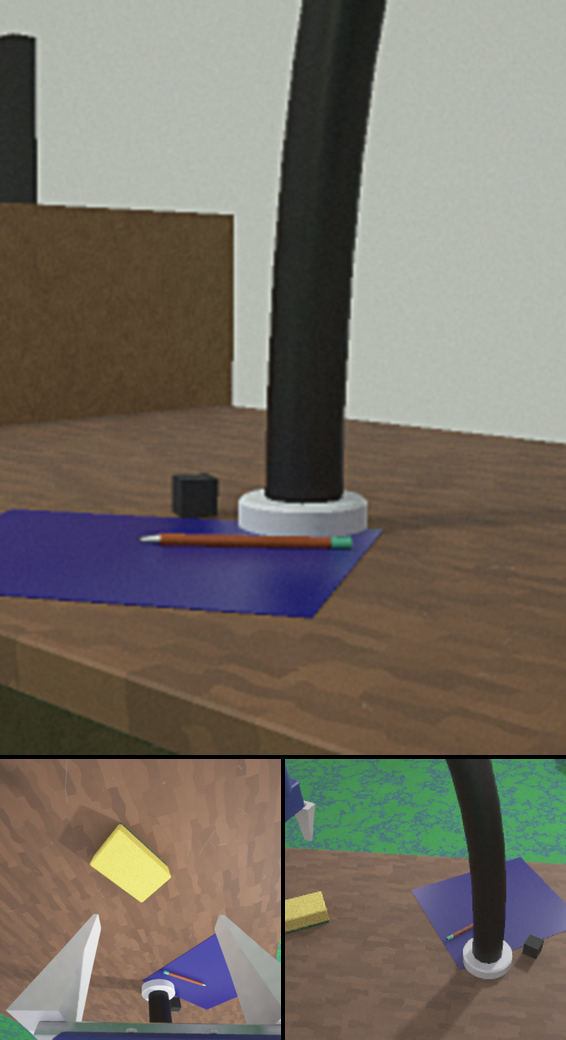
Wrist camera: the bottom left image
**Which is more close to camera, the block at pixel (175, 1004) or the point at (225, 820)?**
Looks like the point at (225, 820).

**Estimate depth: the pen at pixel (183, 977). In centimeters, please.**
About 45.1 centimeters.

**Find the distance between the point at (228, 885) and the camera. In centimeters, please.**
The point at (228, 885) sits about 29.7 centimeters away.

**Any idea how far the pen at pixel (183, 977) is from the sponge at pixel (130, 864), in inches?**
13.9 inches or so.

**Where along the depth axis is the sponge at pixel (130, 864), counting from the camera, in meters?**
Close to 0.233 meters.

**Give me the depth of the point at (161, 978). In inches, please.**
Approximately 18.2 inches.

